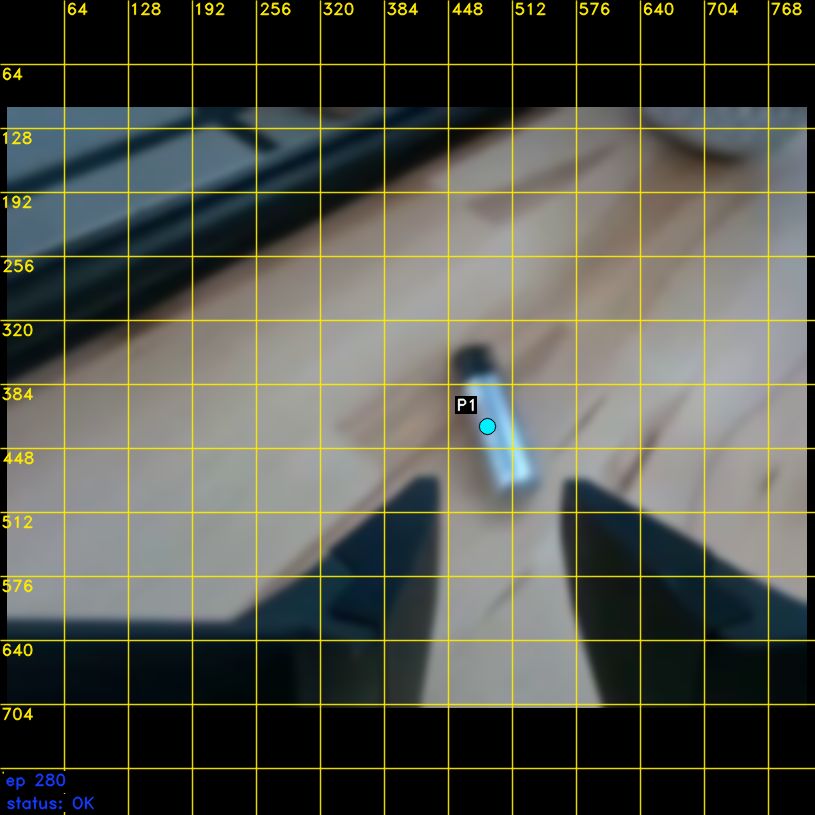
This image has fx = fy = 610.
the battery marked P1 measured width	1.3cm
